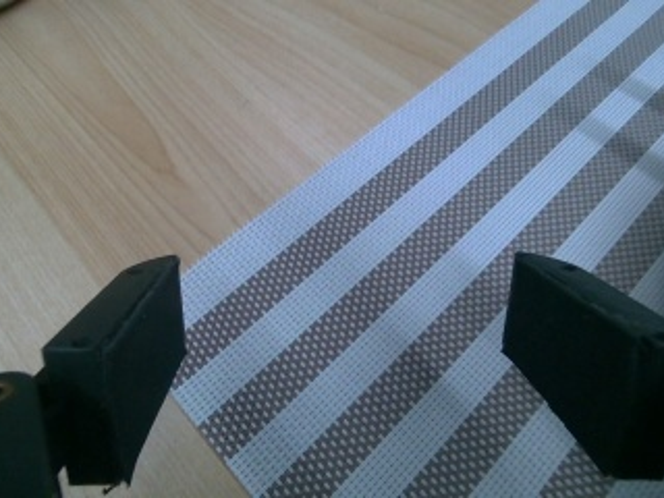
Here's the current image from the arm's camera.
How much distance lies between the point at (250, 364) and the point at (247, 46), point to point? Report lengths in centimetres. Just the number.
12

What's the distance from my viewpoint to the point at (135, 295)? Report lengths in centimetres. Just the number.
8

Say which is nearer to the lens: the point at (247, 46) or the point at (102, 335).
point at (102, 335)

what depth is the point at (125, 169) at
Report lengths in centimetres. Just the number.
15

